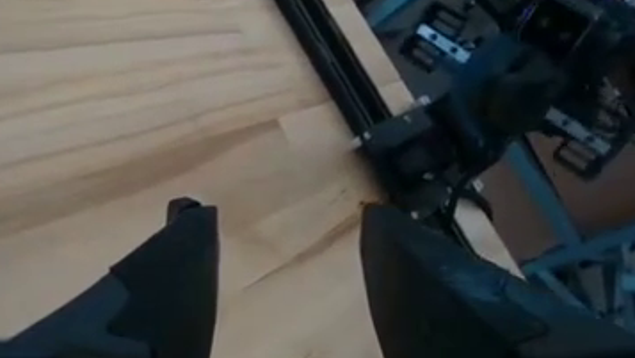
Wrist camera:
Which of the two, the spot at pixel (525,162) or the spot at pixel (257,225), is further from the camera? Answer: spot at pixel (525,162)
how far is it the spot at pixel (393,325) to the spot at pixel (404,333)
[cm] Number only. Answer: 0.4
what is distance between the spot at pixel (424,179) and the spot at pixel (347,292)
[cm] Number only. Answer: 18.7
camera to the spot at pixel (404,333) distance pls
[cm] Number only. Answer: 9.0
